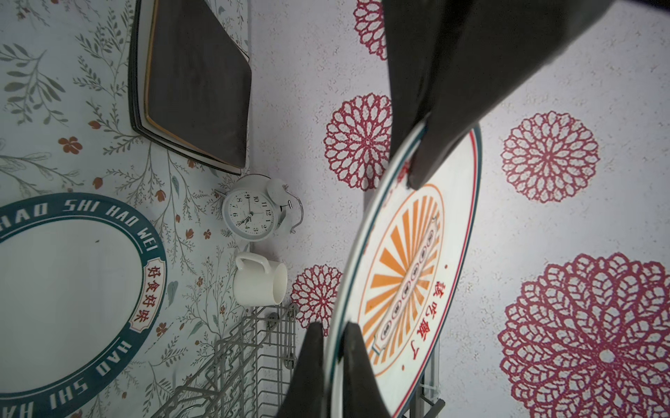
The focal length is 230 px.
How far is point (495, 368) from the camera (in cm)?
50.3
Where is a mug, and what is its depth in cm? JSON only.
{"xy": [261, 276], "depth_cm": 47.3}
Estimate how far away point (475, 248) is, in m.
0.50
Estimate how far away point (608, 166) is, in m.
0.45
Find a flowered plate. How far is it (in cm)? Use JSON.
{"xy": [410, 246], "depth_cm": 14.0}
